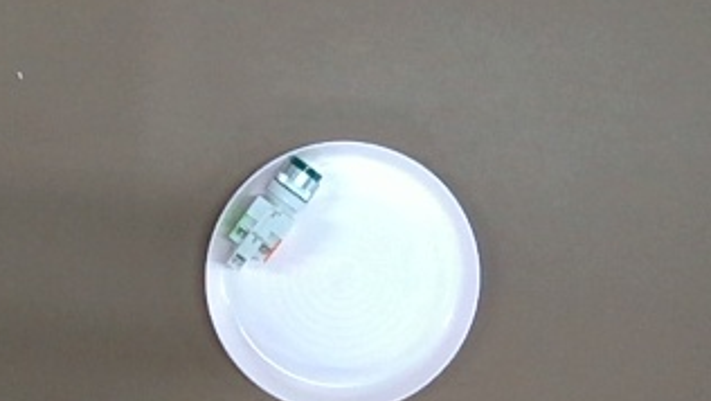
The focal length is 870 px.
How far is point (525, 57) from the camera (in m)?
0.587
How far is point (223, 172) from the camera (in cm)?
58.9
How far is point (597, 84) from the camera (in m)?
0.592
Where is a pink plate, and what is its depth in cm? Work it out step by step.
Pixel: (367, 309)
Opposite edges: (205, 278), (480, 278)
Apparent size = 480 - 205 = 275 px
Physical size ~ 18.6 cm
Depth = focal length * physical size / apparent size = 870 * 18.6 / 275 = 58.8 cm
